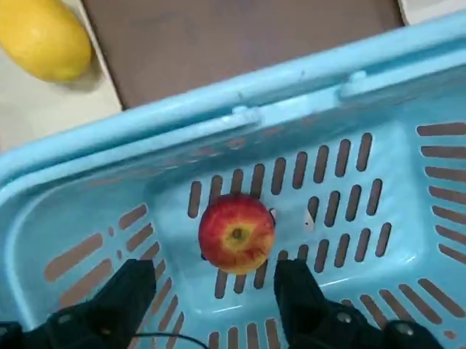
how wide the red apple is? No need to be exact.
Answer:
6 centimetres
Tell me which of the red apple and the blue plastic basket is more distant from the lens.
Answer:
the blue plastic basket
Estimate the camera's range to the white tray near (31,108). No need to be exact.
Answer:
27 centimetres
